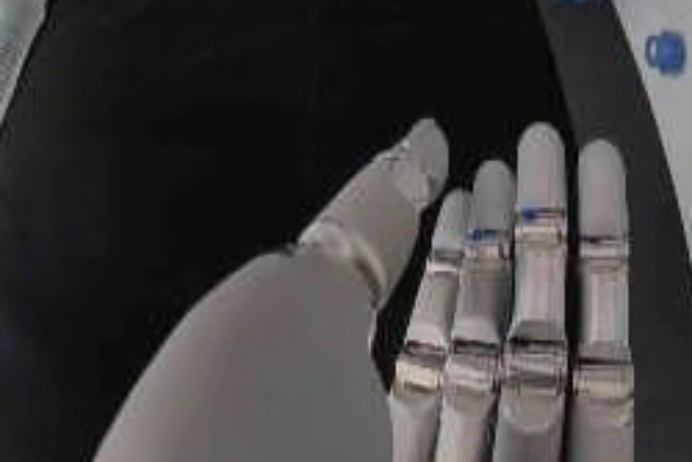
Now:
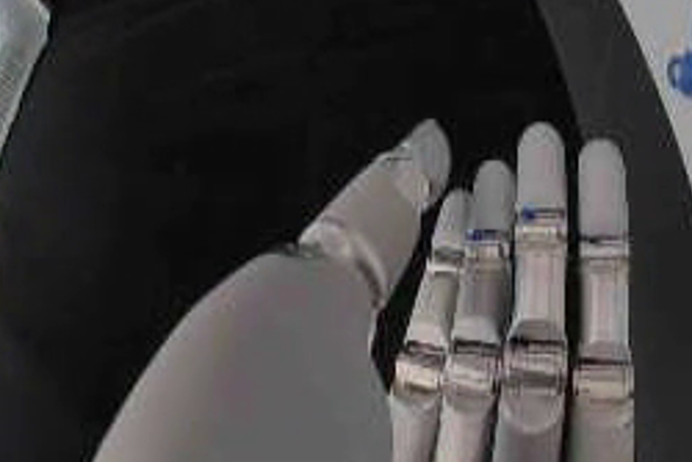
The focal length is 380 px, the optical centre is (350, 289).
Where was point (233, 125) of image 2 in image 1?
[231, 101]
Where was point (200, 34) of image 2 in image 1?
[199, 11]
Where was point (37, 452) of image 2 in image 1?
[36, 423]
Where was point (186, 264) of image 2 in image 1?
[184, 236]
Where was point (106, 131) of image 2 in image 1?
[105, 107]
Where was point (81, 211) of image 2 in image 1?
[80, 186]
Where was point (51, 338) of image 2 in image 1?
[50, 312]
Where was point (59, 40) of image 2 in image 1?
[57, 16]
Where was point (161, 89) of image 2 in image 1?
[160, 66]
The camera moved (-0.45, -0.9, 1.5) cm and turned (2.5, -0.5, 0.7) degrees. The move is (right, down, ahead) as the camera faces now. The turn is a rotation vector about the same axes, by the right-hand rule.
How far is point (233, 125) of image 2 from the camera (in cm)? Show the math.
Same point in image 1: (231, 101)
Lens distortion: too large to triangulate
Depth by eye ~ 74.1 cm
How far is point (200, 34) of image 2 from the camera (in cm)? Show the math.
Same point in image 1: (199, 11)
Lens distortion: too large to triangulate
Depth by eye ~ 86.5 cm
